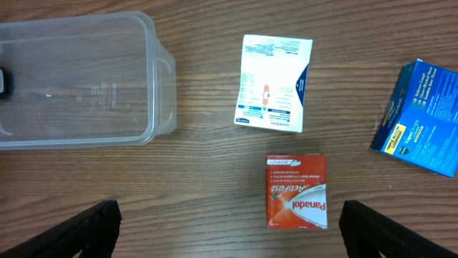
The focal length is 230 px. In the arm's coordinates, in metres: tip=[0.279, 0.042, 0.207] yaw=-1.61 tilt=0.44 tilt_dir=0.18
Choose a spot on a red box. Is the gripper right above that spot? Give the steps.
Red box: pixel (296, 171)
Where the gripper would land: (244, 154)
Error right in the image ≈ 0.064 m
Error up in the image ≈ -0.017 m
Image right, in the arm's axes = (cos(yaw), sin(yaw)) = (cos(-1.61), sin(-1.61)) = (-0.039, -0.999)
Image up, in the arm's axes = (-sin(yaw), cos(yaw)) = (0.999, -0.039)
Move = error right · image right + error up · image up = 0.064 · (-0.039, -0.999) + (-0.017) · (0.999, -0.039) = (-0.019, -0.063) m
Goal = tip + move = (0.279, 0.042) + (-0.019, -0.063) = (0.260, -0.021) m
Distance to move = √((-0.019)² + (-0.063)²) = 0.066 m
Lined up (within 0.02 m)? 0.066 ≥ 0.02, so no
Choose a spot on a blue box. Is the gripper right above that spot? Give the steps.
Blue box: pixel (417, 135)
Where the gripper would land: (244, 154)
Error right in the image ≈ 0.195 m
Error up in the image ≈ 0.028 m
Image right, in the arm's axes = (cos(yaw), sin(yaw)) = (cos(-1.61), sin(-1.61)) = (-0.039, -0.999)
Image up, in the arm's axes = (-sin(yaw), cos(yaw)) = (0.999, -0.039)
Move = error right · image right + error up · image up = 0.195 · (-0.039, -0.999) + 0.028 · (0.999, -0.039) = (0.020, -0.196) m
Goal = tip + move = (0.279, 0.042) + (0.020, -0.196) = (0.299, -0.154) m
Distance to move = √(0.020² + (-0.196)²) = 0.197 m
Lined up (within 0.02 m)? 0.197 ≥ 0.02, so no
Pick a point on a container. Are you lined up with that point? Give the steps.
Container: pixel (88, 64)
Where the gripper would land: (244, 154)
Error right in the image ≈ -0.231 m
Error up in the image ≈ 0.127 m
Image right, in the arm's axes = (cos(yaw), sin(yaw)) = (cos(-1.61), sin(-1.61)) = (-0.039, -0.999)
Image up, in the arm's axes = (-sin(yaw), cos(yaw)) = (0.999, -0.039)
Move = error right · image right + error up · image up = -0.231 · (-0.039, -0.999) + 0.127 · (0.999, -0.039) = (0.136, 0.226) m
Goal = tip + move = (0.279, 0.042) + (0.136, 0.226) = (0.415, 0.268) m
Distance to move = √(0.136² + 0.226²) = 0.264 m
Lined up (within 0.02 m)? 0.264 ≥ 0.02, so no
